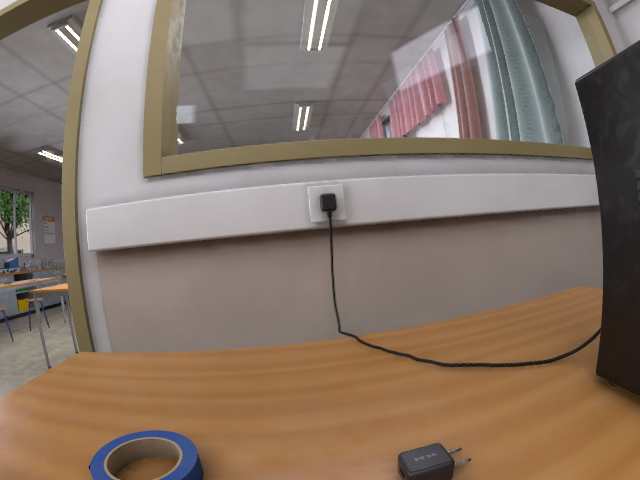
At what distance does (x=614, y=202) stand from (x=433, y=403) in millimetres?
324

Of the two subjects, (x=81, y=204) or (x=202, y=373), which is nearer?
(x=202, y=373)

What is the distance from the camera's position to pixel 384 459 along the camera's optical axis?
0.26m

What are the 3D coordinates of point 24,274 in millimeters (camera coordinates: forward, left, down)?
(4860, 6219, 726)

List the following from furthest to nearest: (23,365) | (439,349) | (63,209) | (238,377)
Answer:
(23,365) → (63,209) → (439,349) → (238,377)

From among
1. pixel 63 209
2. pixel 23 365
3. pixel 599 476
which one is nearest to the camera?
pixel 599 476

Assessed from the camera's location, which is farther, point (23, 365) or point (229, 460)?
point (23, 365)

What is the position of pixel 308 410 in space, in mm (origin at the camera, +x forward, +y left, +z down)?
(377, 15, 217)

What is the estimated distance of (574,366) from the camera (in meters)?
0.34

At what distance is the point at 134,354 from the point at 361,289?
56.5 cm

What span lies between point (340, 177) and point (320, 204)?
0.12 meters

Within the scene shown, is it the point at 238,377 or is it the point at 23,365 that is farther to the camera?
the point at 23,365

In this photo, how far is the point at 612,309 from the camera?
270 mm

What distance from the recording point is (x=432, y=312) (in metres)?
0.83

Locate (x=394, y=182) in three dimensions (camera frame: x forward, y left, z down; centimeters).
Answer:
(77.1, -18.1, -14.0)

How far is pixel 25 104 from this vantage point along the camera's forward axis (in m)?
2.84

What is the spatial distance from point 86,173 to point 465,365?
99.0 cm

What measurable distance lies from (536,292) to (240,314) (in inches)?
34.87

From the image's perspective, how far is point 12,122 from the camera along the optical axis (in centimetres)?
310.5

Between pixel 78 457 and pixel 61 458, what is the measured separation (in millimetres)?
23

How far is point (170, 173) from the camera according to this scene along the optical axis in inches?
29.52

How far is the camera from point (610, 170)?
261mm

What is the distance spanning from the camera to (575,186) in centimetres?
84.3
